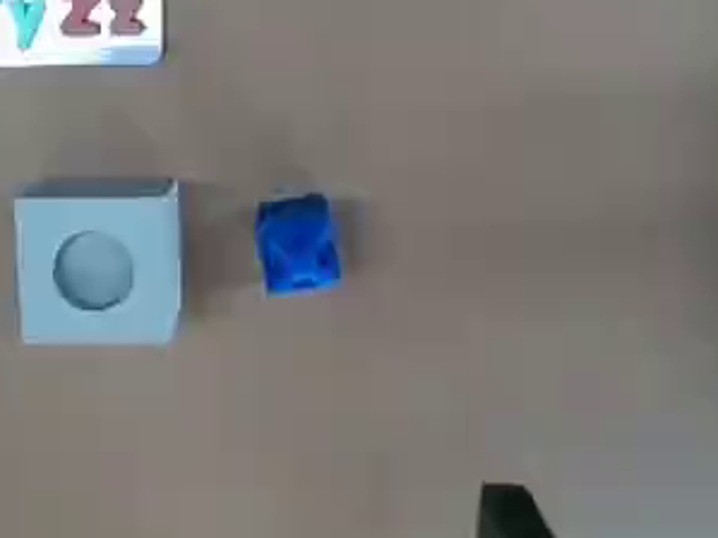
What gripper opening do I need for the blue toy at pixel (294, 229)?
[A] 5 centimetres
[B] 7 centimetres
[A] 5 centimetres
